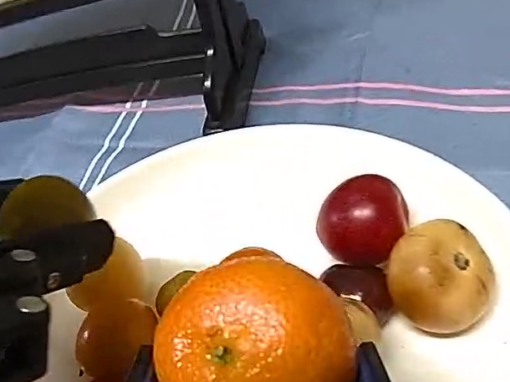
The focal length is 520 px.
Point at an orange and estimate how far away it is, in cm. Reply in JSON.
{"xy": [256, 351], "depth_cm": 9.7}
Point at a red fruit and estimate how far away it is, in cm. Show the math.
Pixel: (362, 219)
Edges: (335, 258), (390, 181)
Span in pixels = √((390 − 335)² + (258 − 181)²) = 95 px
True span ≈ 4.1 cm
Depth = focal length × true span / span in pixels = 520 × 4.1 / 95 = 22.4 cm
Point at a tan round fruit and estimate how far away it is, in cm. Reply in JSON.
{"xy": [441, 275], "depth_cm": 18.5}
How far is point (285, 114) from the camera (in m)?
0.32
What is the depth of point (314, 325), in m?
0.10
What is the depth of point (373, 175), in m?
0.22
